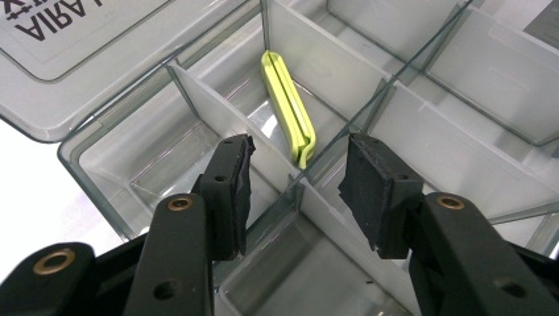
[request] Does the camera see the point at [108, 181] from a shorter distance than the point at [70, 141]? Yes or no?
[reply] No.
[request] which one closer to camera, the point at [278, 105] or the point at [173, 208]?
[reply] The point at [173, 208].
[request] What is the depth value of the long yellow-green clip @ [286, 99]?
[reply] 0.130 m.
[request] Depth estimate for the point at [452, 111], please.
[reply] 0.139 m.
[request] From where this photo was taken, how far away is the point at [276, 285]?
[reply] 0.113 m.
